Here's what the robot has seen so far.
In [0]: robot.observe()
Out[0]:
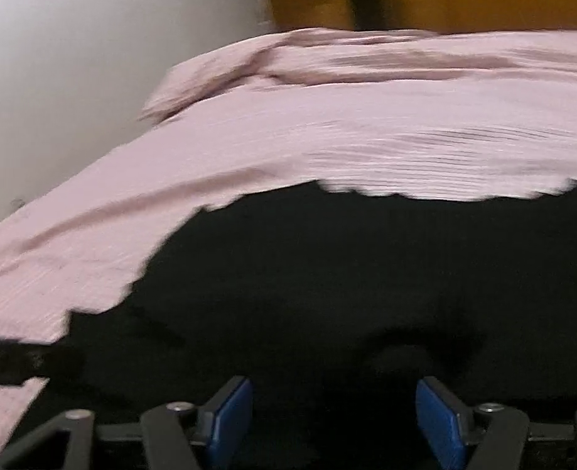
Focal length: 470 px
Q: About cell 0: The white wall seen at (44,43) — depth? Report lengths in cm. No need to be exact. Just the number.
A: 170
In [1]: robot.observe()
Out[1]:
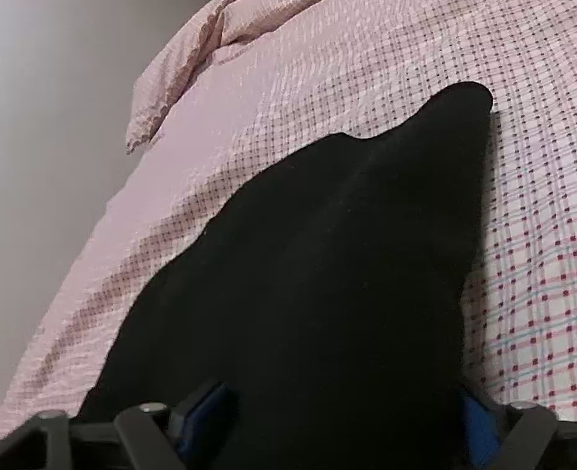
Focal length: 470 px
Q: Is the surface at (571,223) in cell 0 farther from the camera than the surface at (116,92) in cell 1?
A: no
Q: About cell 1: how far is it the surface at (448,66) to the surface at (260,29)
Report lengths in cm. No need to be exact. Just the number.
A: 69
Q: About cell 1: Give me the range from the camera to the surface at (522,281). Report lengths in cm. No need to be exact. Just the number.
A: 14
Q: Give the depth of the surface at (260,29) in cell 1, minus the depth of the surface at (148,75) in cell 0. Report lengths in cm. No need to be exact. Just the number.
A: -140
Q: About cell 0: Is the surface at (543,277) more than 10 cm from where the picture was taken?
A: yes
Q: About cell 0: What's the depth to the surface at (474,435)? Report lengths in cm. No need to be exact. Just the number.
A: 8
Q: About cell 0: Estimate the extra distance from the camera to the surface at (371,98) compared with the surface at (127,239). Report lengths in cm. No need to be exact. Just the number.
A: 30
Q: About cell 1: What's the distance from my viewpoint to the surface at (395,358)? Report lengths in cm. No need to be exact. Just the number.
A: 11
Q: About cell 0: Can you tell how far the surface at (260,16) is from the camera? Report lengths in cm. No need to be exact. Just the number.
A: 320
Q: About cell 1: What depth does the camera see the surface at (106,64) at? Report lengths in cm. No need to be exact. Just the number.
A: 210
